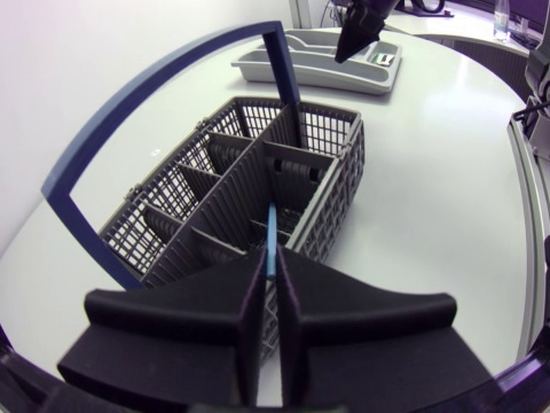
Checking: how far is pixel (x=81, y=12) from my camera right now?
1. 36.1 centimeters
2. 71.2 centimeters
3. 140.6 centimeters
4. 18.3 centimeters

1

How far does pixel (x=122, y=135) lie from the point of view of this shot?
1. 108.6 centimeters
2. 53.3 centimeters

2

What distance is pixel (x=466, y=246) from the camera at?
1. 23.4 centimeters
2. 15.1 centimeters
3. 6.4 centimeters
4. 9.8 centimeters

1

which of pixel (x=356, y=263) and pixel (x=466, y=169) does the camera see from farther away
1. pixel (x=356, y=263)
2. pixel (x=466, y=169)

2

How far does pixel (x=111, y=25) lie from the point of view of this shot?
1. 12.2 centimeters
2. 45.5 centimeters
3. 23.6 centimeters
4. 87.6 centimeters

2

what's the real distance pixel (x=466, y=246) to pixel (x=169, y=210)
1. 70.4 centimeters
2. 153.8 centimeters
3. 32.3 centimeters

3

